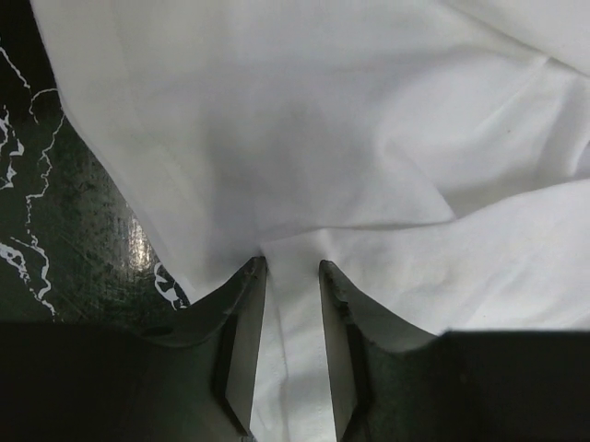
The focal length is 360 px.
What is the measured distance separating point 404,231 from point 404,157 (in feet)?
0.107

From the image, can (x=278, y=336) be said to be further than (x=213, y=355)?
Yes

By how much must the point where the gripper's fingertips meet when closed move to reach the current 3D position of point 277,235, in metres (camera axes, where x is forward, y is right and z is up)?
(0.001, -0.006, 0.015)

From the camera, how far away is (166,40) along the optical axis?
122mm

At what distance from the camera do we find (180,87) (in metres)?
0.127

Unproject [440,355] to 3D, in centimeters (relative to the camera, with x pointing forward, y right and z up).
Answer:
(3.3, 1.3, -1.2)

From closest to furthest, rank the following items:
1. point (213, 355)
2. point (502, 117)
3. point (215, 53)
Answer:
point (213, 355) → point (215, 53) → point (502, 117)

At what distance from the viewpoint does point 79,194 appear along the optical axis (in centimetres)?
13.2

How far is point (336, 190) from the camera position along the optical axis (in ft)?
0.487

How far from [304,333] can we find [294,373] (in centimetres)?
2.2

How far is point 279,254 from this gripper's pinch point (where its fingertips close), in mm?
9

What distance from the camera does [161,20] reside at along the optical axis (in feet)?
0.393

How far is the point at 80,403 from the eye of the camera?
0.030 metres

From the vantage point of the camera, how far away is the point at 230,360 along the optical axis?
73 mm

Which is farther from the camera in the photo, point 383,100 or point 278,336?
point 278,336

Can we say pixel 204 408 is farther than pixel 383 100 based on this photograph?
No

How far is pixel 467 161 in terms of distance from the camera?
155 millimetres

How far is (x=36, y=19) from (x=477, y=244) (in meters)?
0.192

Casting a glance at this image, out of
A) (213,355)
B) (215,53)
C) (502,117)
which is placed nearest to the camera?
(213,355)

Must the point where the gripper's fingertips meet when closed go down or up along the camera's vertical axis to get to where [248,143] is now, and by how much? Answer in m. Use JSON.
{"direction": "up", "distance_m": 0.050}

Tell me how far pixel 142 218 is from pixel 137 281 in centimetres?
2.7

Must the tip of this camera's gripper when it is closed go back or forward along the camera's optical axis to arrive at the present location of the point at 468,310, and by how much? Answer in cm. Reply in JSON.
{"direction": "forward", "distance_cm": 3.0}

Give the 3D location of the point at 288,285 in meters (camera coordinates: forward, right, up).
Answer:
(0.157, -0.004, -0.027)

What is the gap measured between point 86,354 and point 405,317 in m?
0.159

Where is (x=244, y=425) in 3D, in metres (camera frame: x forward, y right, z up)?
(0.095, -0.014, -0.054)

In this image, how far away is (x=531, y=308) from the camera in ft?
0.616

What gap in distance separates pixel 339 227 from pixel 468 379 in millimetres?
124
